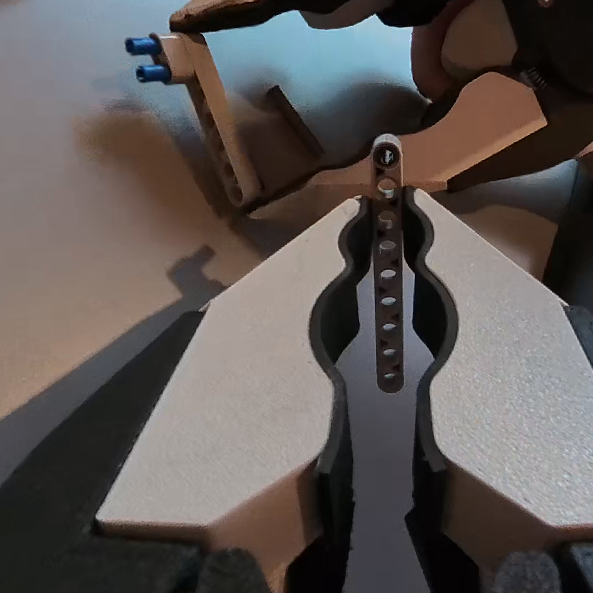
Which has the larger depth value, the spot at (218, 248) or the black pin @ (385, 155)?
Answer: The spot at (218, 248).
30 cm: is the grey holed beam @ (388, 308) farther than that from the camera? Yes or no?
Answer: No.
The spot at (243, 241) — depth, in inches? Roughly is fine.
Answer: 8 in.
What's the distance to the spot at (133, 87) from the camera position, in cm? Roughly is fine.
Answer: 19 cm.
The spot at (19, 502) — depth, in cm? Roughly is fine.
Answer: 8 cm.
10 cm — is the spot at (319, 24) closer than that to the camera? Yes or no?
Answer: No.
